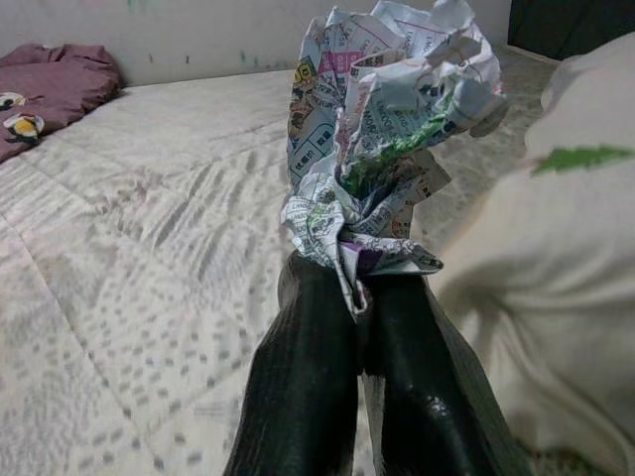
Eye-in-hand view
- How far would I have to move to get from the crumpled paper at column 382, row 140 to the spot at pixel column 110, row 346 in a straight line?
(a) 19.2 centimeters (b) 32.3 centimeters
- (b)
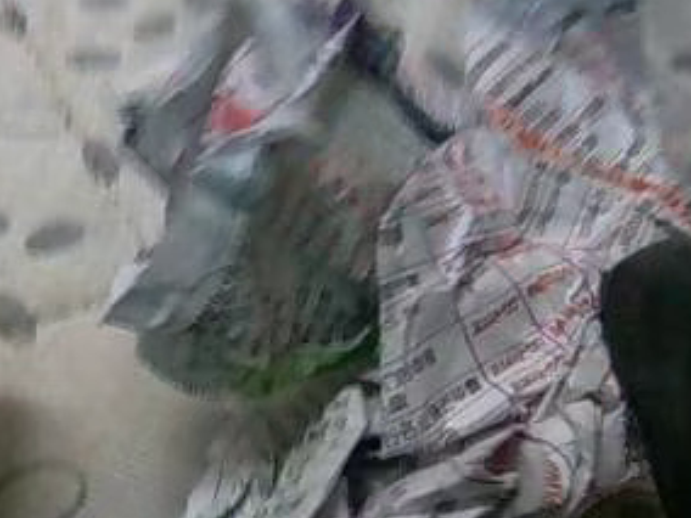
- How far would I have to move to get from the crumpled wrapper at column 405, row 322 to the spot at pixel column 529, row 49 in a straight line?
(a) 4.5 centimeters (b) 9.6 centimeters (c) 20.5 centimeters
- (a)
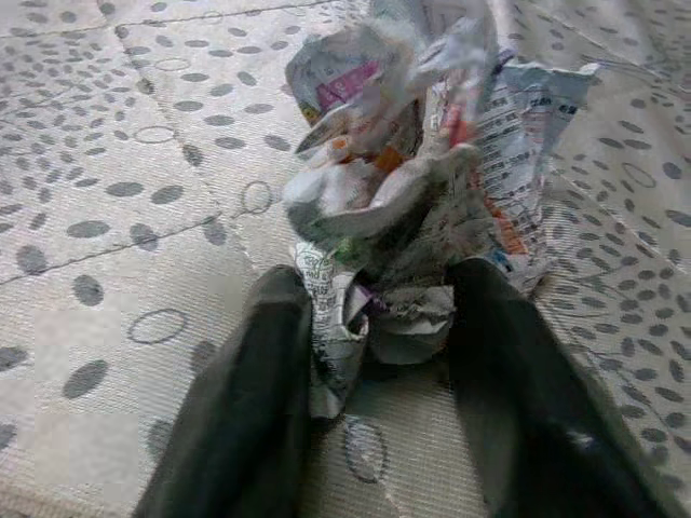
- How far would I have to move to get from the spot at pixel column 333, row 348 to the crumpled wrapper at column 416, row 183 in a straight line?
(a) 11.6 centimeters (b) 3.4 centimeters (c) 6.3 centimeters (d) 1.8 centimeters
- (b)
